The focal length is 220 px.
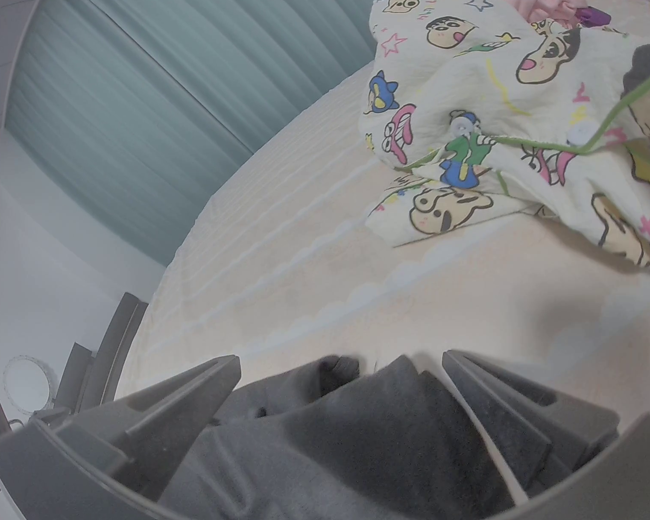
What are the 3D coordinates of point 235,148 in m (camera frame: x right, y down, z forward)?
(-0.613, -0.746, 1.346)

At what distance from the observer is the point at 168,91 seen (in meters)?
1.000

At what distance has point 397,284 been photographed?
13.0 cm

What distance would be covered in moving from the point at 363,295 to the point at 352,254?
0.040 metres

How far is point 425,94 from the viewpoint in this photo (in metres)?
0.121

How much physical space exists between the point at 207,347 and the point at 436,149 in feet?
1.012

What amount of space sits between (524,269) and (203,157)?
5.776 ft

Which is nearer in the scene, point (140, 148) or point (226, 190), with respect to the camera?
point (226, 190)

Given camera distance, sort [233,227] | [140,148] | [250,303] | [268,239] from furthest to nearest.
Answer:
[140,148] > [233,227] > [268,239] > [250,303]

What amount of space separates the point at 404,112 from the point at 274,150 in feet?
2.253

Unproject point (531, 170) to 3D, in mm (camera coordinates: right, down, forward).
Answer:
(92, -39, 70)

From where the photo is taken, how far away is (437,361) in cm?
9.2

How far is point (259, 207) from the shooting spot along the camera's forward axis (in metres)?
0.404

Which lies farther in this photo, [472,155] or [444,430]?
[472,155]

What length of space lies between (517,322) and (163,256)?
103.18 inches

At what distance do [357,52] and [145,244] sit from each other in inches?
95.25

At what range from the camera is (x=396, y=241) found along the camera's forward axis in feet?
0.459

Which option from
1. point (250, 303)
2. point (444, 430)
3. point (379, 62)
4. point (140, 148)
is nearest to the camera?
point (444, 430)

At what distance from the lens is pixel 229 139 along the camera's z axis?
1296mm

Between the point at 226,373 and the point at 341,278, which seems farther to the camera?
the point at 341,278

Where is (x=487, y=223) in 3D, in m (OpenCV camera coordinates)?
(0.093, -0.020, 0.108)

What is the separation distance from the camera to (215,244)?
47.8 centimetres

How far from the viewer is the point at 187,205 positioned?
1.642m
